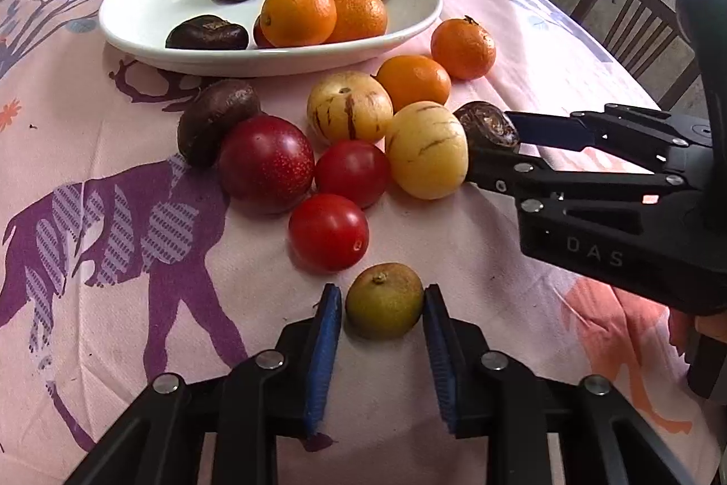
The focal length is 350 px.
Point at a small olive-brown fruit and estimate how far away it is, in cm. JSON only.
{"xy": [383, 301], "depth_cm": 11.0}
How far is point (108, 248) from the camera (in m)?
0.114
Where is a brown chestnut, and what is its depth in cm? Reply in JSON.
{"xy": [216, 120], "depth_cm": 11.8}
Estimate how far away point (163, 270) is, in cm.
11.7
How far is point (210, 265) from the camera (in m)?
0.124
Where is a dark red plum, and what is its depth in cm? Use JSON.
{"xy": [265, 163], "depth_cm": 11.9}
